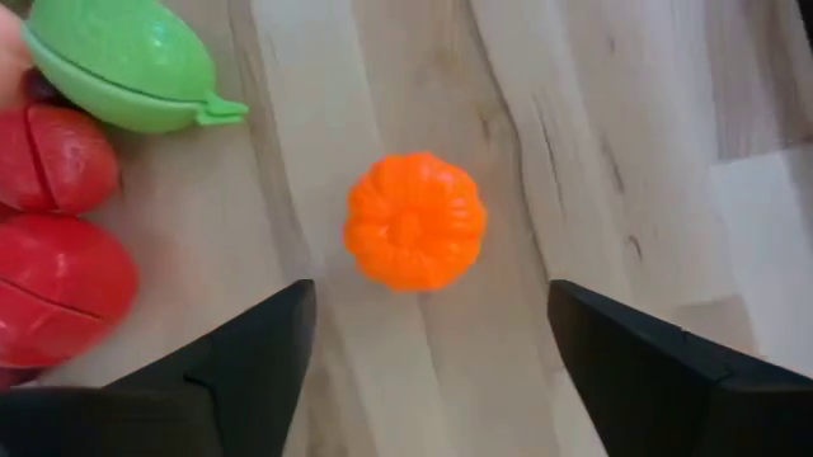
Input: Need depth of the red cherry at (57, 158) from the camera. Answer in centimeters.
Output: 15.1 cm.
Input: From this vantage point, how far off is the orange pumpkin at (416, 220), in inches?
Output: 5.7 in.
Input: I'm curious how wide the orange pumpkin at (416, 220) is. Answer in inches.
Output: 2.0 in.
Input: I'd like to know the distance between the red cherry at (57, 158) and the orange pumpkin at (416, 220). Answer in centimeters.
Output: 13.5 cm.
